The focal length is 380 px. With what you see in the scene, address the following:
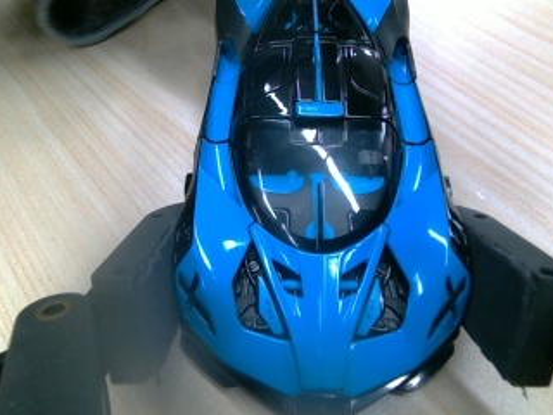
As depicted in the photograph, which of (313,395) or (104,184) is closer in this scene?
(313,395)

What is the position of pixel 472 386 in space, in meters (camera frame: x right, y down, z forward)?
(0.048, 0.044, 0.091)

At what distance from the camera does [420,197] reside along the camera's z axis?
77mm

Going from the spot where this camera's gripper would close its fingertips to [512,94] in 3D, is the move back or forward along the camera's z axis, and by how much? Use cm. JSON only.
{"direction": "forward", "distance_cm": 2.9}

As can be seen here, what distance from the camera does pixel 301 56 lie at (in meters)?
0.087

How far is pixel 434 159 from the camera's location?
0.082m

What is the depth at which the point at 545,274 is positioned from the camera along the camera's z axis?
0.206ft

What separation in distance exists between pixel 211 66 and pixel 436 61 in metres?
0.091

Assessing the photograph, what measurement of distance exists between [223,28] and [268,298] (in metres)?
0.072

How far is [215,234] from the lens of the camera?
2.96 inches

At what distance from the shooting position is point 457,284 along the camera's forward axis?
70mm

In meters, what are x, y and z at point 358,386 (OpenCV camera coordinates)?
(0.015, 0.032, 0.067)

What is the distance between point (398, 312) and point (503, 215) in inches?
2.67

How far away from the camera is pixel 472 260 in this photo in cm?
7.4

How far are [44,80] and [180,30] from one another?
0.059 metres

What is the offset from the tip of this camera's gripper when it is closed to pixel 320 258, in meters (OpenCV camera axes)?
(-0.001, 0.003, -0.040)

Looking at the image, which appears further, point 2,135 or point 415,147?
point 2,135

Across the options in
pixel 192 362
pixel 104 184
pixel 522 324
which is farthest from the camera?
pixel 104 184

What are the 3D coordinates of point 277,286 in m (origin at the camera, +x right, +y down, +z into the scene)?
(0.000, 0.015, 0.071)

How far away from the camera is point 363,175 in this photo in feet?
0.256

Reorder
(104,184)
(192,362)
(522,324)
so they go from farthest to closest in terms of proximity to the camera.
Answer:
(104,184), (192,362), (522,324)

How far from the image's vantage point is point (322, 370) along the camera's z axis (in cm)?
6.7

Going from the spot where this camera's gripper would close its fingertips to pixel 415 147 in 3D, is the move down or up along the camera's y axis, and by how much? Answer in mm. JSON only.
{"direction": "up", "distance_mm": 20}

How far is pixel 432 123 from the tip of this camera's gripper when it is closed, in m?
0.063

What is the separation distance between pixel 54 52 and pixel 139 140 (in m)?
0.066

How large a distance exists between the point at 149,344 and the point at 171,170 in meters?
0.069

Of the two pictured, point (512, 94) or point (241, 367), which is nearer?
point (241, 367)
